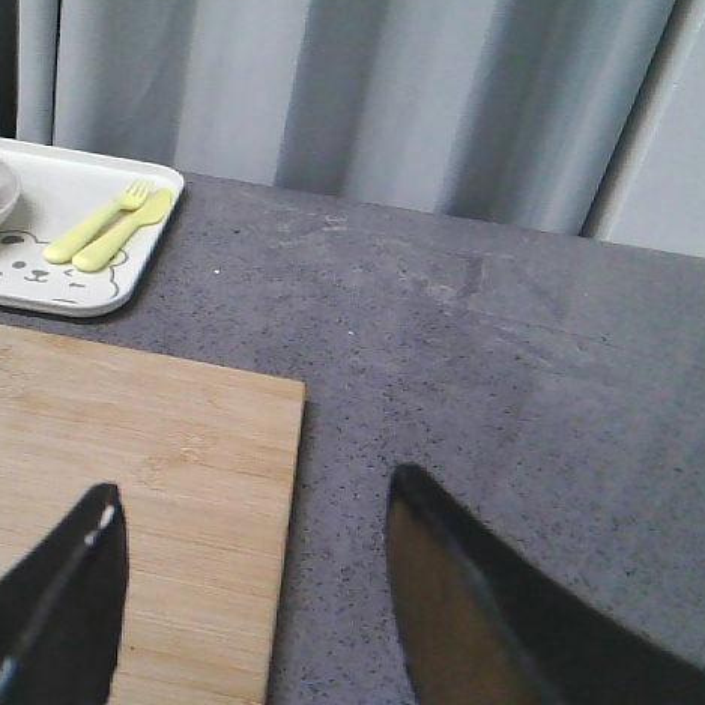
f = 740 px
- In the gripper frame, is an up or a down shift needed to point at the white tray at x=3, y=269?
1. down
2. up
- 1.
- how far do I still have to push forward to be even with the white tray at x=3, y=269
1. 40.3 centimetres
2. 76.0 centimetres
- 1.
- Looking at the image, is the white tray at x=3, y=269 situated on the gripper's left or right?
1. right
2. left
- 2.
